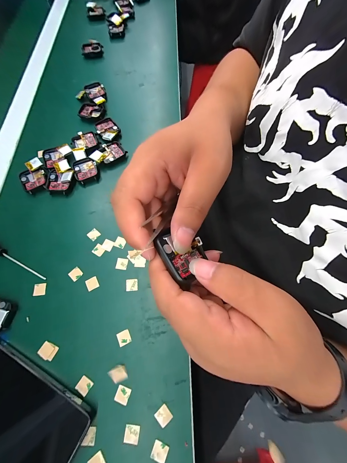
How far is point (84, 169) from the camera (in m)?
0.306
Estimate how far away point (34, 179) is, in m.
0.301
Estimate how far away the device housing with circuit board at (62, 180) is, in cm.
29.9
